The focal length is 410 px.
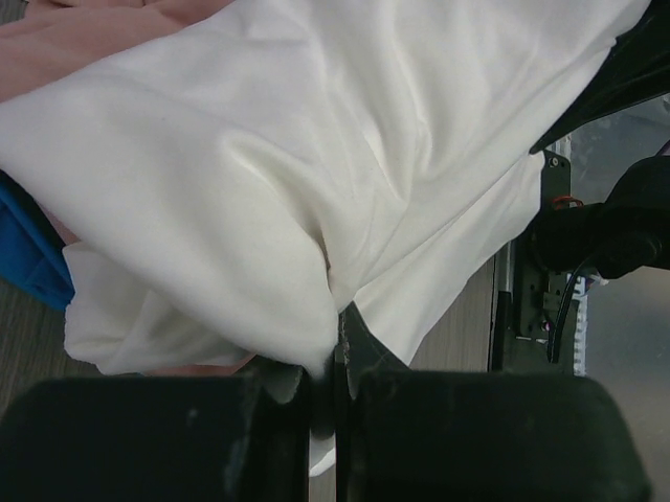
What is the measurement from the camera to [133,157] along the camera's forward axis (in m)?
0.088

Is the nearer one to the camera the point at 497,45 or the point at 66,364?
the point at 497,45

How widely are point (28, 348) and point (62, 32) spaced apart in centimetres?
16.8

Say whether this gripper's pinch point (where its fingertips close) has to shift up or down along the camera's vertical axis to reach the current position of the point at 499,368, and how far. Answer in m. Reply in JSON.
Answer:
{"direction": "down", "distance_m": 0.092}

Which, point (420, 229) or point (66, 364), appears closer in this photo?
point (420, 229)

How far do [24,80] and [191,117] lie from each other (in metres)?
0.162

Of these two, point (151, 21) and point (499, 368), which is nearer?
point (151, 21)

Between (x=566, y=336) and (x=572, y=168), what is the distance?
187mm

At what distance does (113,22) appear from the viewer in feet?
0.689

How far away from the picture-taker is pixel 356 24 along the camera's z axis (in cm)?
11.9

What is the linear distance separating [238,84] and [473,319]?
33.3cm

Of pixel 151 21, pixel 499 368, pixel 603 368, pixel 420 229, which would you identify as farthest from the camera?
pixel 603 368

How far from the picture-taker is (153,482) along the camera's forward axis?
2.9cm

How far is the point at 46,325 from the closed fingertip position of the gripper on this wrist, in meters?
0.181

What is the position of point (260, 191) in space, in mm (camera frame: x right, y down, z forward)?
(-17, -14, 92)

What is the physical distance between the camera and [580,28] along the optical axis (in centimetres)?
13.7

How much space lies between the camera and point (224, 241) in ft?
0.290

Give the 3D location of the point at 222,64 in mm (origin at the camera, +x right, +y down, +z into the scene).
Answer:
(-29, -48, 105)

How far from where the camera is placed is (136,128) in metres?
0.089

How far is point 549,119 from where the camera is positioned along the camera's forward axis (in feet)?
0.482

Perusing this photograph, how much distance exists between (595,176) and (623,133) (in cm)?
9.3

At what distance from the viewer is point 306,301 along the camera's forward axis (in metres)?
0.095

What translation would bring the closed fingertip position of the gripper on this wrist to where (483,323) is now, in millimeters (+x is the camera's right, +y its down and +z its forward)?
(142, 48, 236)

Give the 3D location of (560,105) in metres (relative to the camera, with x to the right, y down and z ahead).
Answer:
(0.081, -0.053, 0.147)

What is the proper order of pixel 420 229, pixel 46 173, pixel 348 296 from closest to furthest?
1. pixel 46 173
2. pixel 348 296
3. pixel 420 229

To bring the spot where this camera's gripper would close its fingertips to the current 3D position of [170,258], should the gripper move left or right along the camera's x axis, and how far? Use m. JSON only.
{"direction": "left", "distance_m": 0.031}
